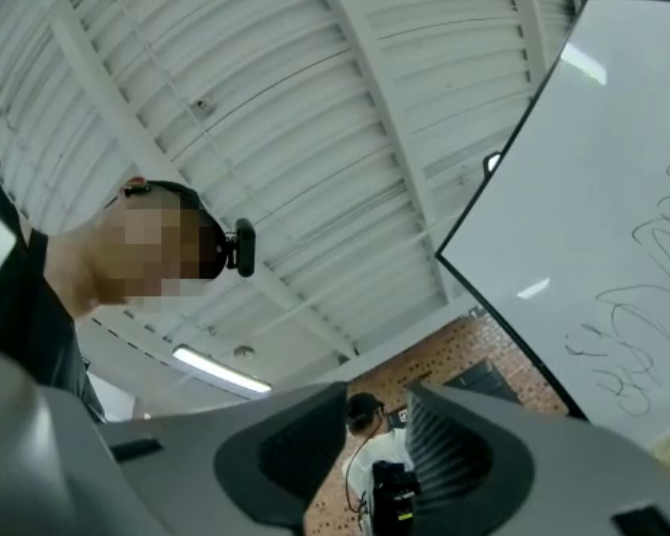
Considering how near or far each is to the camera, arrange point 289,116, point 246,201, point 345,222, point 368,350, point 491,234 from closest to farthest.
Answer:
point 491,234 < point 289,116 < point 246,201 < point 345,222 < point 368,350

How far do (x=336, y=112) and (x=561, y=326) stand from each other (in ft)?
5.574

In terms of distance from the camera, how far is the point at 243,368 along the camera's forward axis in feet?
9.291

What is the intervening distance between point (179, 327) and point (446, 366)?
9.841 ft

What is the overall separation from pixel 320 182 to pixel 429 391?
1744mm

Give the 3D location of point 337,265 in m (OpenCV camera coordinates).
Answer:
(0.026, -0.029, 2.169)

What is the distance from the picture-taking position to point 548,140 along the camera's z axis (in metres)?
0.358

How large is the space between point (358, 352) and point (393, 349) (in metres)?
0.538

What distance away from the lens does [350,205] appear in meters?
1.820

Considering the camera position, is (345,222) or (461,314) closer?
(345,222)

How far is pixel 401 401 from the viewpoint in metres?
2.145

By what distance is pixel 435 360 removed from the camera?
222.2 centimetres

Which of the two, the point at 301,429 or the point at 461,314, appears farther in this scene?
the point at 461,314

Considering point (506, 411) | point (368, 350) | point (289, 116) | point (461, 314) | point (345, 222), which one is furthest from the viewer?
point (368, 350)

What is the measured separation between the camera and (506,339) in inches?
74.04

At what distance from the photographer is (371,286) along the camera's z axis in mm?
2462

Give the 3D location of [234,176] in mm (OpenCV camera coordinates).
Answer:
(-749, -663, 1519)

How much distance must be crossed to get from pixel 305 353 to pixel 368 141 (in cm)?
265.4

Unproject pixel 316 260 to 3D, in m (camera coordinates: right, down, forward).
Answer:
(-0.181, -0.069, 2.089)

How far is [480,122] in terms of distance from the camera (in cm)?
151.0

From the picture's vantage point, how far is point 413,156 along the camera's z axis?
1.467 m

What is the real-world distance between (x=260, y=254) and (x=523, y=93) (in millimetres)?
3047

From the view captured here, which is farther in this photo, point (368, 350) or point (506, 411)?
point (368, 350)
